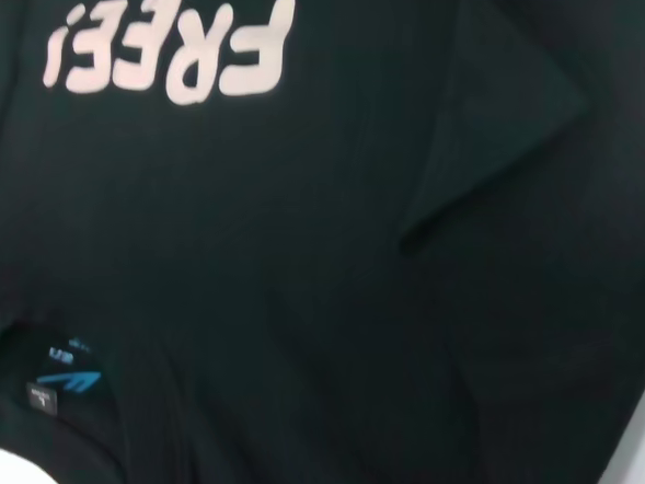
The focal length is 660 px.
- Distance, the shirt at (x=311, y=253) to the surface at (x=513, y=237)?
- About 7.8 centimeters
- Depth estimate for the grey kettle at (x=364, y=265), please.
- I can't tell, because I don't see any grey kettle.
